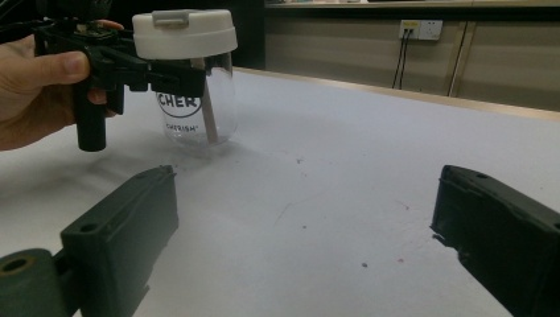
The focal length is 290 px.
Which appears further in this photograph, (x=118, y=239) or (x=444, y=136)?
(x=444, y=136)

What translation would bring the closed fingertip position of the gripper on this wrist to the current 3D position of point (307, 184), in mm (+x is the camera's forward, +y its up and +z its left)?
(128, -15, -14)

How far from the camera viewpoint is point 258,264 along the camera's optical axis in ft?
0.566

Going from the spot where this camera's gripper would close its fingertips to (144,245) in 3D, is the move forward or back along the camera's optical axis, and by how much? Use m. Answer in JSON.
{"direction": "back", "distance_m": 0.040}

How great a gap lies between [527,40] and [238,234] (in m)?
1.429

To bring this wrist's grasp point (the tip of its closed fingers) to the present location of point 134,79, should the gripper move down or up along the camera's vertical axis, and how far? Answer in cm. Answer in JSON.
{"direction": "up", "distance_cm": 6.3}

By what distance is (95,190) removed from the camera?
0.808ft

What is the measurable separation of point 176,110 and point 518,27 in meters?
1.402

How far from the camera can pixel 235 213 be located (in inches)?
8.41

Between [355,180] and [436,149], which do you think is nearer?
[355,180]

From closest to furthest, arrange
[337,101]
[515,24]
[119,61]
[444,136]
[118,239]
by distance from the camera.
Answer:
[118,239] → [119,61] → [444,136] → [337,101] → [515,24]

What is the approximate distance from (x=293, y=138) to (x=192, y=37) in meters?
0.144

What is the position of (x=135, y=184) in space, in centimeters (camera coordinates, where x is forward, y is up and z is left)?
(7.7, -0.7, 3.9)

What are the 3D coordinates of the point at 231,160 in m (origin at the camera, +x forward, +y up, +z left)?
(0.279, -0.002, 0.046)

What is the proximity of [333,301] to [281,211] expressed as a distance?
0.076 meters

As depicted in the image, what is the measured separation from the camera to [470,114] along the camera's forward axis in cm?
34.4

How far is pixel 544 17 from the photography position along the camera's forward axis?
3.439 ft

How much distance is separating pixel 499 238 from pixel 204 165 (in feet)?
0.786

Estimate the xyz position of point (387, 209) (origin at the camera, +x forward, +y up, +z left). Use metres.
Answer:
(0.209, -0.037, -0.079)

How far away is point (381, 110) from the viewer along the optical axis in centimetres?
36.9

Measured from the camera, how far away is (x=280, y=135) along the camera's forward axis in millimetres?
321

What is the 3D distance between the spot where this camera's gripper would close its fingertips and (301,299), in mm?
80

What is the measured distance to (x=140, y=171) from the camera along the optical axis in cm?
27.1

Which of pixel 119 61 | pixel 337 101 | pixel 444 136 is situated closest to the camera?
pixel 119 61

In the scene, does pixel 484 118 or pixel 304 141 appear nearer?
pixel 304 141

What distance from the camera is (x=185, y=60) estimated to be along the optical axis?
0.221 m
